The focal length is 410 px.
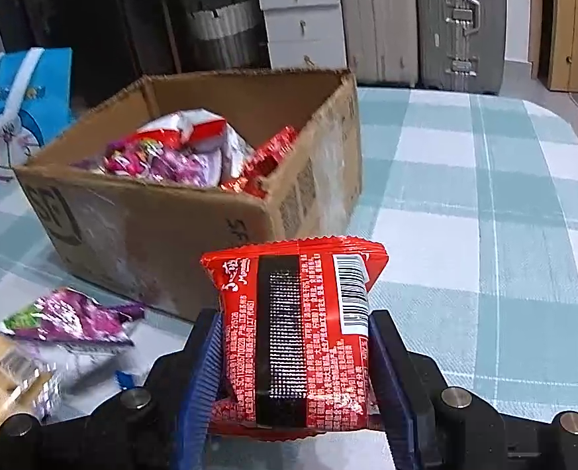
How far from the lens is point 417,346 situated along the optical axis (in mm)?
238

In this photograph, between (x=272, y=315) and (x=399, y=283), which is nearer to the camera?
(x=272, y=315)

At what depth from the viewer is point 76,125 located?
0.306 m

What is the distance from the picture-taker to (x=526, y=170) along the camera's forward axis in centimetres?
36.5

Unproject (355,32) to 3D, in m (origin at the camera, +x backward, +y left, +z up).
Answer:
(-1.696, -0.304, 0.928)

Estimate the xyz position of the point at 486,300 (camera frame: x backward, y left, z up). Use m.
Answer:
(-0.254, -0.135, -0.046)

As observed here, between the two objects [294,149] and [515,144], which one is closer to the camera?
[294,149]

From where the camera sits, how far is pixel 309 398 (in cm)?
10.0

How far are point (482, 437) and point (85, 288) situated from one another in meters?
0.332

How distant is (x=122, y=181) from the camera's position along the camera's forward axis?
0.675ft

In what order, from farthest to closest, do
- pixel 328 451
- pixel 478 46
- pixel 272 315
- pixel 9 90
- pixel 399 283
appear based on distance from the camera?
pixel 478 46 → pixel 9 90 → pixel 399 283 → pixel 328 451 → pixel 272 315

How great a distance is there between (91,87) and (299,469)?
2.781m

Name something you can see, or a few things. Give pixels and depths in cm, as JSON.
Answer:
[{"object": "box", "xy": [201, 215], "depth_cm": 19.0}, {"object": "blue cartoon bag", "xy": [16, 122], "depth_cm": 60.8}, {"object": "red snack packet", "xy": [298, 334], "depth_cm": 11.1}]

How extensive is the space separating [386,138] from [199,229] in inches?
12.39

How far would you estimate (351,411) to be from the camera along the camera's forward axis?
97 mm

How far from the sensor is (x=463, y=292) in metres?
0.263

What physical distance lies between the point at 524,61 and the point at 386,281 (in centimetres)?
232.2

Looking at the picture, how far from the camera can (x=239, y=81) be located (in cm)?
33.0
